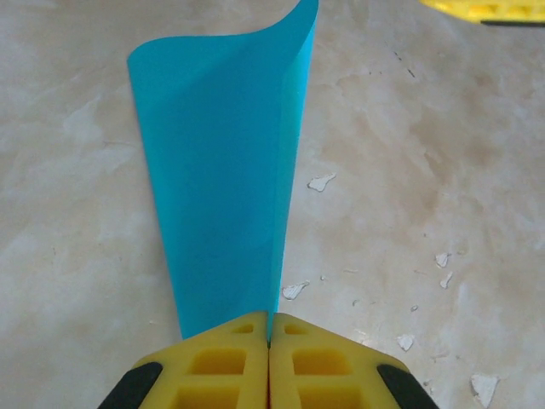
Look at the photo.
**More than 0.2 metres between the camera and the spot at <458, 311>? True or false?**
False.

**Next: depth of the spot at <411, 78> minus depth of the paper seen at <223, 170>. Round it.**
0.07 metres.

**Which is at a greater distance from the camera, the spot at <72, 322> or the spot at <152, 34>?**
The spot at <152, 34>.

**Is the spot at <406, 285> at a shallower depth than the spot at <143, 238>? True or false?**
False.

**I want to know how far the spot at <28, 33> is from the camera. Round it.**
0.14 metres.

